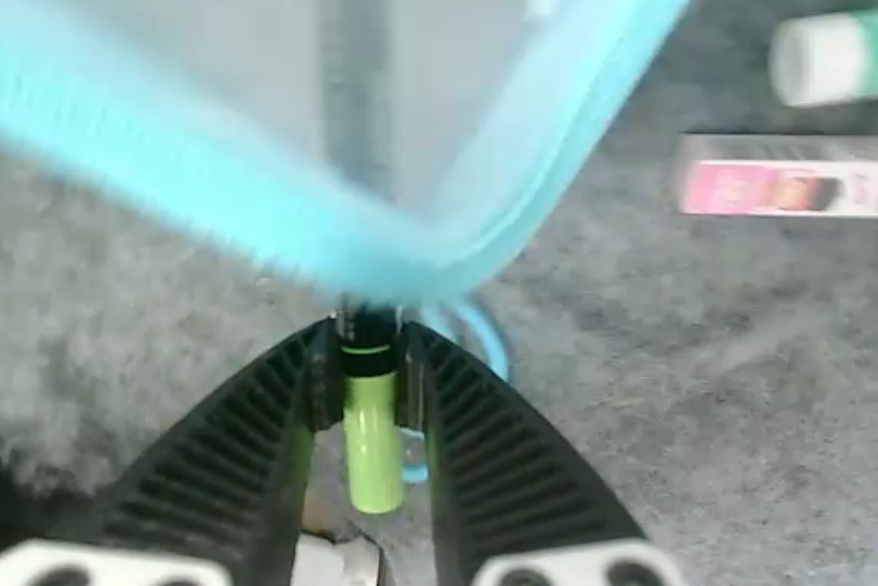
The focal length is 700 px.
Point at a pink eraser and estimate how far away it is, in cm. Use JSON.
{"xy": [783, 180], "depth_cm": 17.4}
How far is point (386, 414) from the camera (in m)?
0.133
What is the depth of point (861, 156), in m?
0.176
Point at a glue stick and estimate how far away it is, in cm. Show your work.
Location: (837, 53)
Edges: (830, 14), (839, 103)
Apparent size = sqrt((839 - 830)**2 + (103 - 14)**2) = 89 px
True size ~ 2.0 cm
Depth = focal length * true size / apparent size = 700 * 2.0 / 89 = 15.7 cm
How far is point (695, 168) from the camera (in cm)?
17.4
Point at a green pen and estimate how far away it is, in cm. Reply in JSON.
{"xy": [368, 442], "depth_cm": 13.4}
